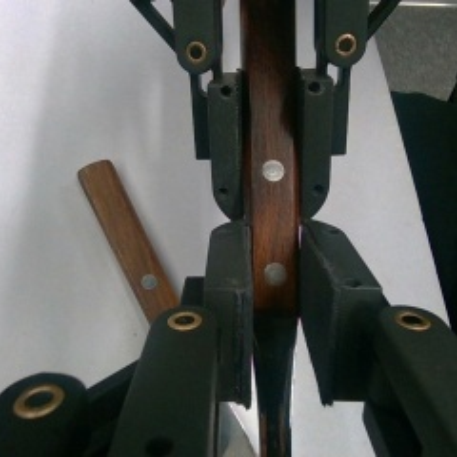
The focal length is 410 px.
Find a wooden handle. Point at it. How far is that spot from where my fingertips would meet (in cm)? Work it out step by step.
Where the fingertips would meet: pixel (271, 256), depth ≈ 11.4 cm
Wooden handle: pixel (103, 185), depth ≈ 17.6 cm
Forward = object depth − fingertip depth = 17.6 − 11.4 = 6.2 cm
Right of the fingertips ≈ -6.6 cm
Down from the fingertips ≈ -2.6 cm
Distance = √(forward² + right² + down²) = √(6.2² + (-6.6)² + (-2.6)²) = 9.4 cm
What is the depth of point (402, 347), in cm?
6.2
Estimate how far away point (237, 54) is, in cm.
21.9
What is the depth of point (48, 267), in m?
0.173
